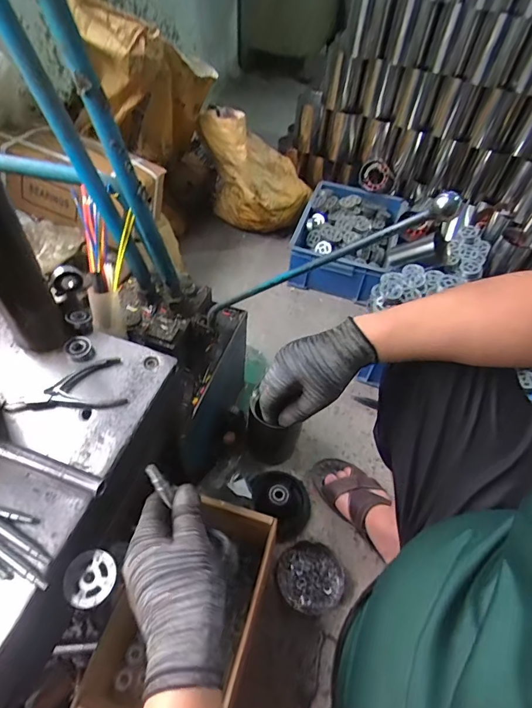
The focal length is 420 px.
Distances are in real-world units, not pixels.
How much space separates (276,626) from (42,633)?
39.9 cm

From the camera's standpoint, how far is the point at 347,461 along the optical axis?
0.993 m

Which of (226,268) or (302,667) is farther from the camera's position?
(226,268)

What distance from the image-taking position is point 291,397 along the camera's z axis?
49.7cm

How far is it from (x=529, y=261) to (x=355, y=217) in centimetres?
50.7

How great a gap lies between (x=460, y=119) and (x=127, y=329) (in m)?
1.368

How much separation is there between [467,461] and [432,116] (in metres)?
1.348

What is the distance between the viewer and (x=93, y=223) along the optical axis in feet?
2.099

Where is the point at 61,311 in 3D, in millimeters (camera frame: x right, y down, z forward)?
(-277, -58, 574)

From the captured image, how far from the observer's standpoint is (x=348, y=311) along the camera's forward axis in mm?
1346

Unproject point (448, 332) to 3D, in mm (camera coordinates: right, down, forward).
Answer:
(199, -23, 462)

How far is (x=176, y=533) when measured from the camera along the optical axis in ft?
1.170

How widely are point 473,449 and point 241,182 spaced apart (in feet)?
3.456

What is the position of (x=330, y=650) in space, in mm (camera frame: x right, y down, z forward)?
(115, 533, 760)

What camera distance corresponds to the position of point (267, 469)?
3.156ft

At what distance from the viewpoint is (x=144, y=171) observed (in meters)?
1.078

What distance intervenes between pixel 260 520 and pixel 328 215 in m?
1.049

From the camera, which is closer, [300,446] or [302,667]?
[302,667]

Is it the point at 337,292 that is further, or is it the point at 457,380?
the point at 337,292

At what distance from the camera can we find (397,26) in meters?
1.431

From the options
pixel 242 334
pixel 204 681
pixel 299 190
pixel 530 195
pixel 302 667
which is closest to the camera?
pixel 204 681

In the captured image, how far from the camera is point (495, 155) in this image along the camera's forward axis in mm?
1485

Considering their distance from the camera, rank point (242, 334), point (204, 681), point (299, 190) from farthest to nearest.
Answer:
point (299, 190), point (242, 334), point (204, 681)
